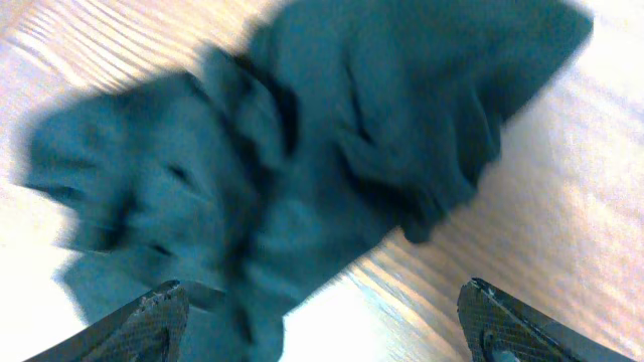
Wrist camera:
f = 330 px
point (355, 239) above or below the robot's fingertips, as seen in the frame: Above.
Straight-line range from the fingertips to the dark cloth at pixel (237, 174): 10.8 cm.
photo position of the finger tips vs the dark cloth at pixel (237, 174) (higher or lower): Lower.
